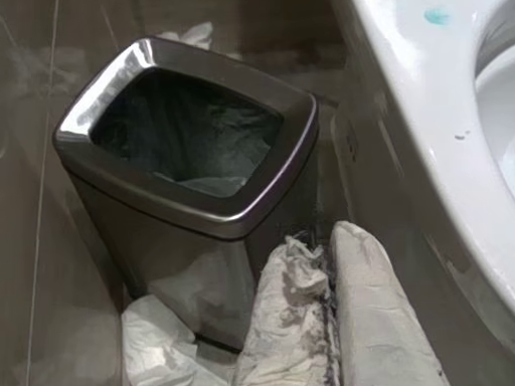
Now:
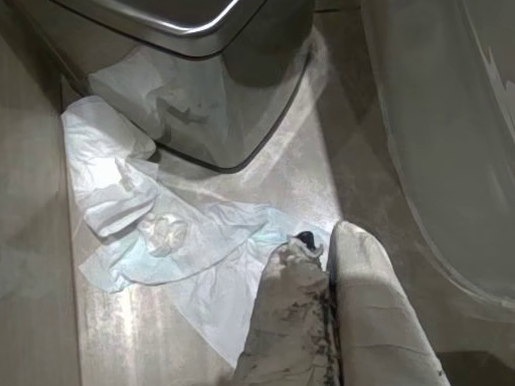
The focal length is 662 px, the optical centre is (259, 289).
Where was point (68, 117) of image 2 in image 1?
[128, 314]
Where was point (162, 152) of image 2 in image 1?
[200, 342]
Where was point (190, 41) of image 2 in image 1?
[224, 227]
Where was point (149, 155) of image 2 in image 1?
[190, 341]
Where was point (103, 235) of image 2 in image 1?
out of view
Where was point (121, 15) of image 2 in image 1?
[180, 213]
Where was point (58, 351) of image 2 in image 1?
out of view
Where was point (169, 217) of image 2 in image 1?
out of view
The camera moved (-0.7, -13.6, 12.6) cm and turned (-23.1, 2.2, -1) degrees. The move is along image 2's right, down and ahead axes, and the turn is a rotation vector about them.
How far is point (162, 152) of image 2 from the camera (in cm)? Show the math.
Match in image 1: (200, 342)
Lens distortion: small
Corrected for the turn = (200, 342) rotated by (23.1, -2.2, 1) degrees = (172, 65)
Shift in y = 65 - 152 = -87 px
Pixels from centre = 65 - 289 = -224 px
Depth = (focal length * move down - pixels from centre * move ahead) / shift = (662 * (-13.6) - (-224) * 12.6) / (-87) = (-9003.2 - (-2822.4)) / (-87) = -6180.8 / (-87) = 71.0 cm
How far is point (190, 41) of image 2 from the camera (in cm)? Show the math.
Match in image 1: (224, 227)
Lens distortion: small
Corrected for the turn = (224, 227) rotated by (23.1, -2.2, 1) degrees = (196, -71)
Shift in y = -71 - 41 = -112 px
Pixels from centre = -71 - 289 = -360 px
Depth = (focal length * move down - pixels from centre * move ahead) / shift = (662 * (-13.6) - (-360) * 12.6) / (-112) = (-9003.2 - (-4536)) / (-112) = -4467.2 / (-112) = 39.9 cm
